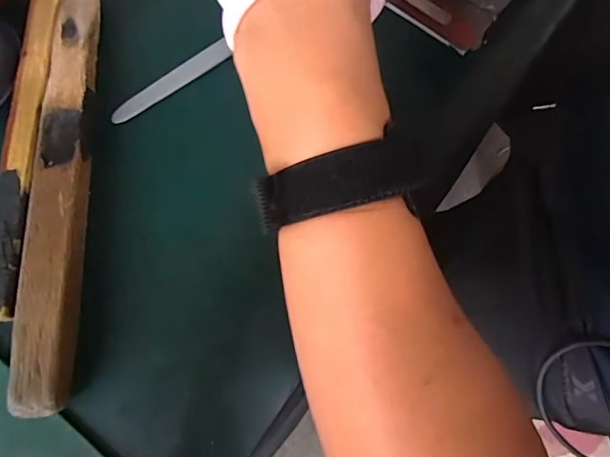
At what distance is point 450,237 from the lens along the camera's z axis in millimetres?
403

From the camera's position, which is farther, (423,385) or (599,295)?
(599,295)

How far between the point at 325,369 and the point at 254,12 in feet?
0.441

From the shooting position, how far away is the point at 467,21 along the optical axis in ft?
0.871

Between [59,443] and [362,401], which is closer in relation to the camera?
[362,401]

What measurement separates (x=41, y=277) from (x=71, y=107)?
0.109 metres

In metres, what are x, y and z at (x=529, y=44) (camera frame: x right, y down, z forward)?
(0.156, -0.128, 0.304)

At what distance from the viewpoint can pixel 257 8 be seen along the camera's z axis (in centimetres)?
16.3

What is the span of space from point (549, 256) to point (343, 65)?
306 millimetres

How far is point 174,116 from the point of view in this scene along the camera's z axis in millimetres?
295

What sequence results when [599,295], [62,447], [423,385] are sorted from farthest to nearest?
[599,295], [62,447], [423,385]

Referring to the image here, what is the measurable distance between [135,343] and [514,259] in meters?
0.308

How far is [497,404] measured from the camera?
6.36 inches

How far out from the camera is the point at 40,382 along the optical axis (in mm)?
234

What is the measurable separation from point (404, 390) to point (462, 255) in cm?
27.0

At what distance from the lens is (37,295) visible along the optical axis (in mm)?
246

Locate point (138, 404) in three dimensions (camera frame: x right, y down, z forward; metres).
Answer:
(-0.090, 0.094, 0.247)

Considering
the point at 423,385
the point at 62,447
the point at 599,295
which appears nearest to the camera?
the point at 423,385

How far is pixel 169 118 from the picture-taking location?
294 millimetres

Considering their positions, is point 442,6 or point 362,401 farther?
point 442,6

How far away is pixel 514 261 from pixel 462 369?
25.9 cm

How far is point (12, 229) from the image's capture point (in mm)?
266

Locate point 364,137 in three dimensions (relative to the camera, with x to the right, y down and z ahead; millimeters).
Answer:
(21, -32, 154)
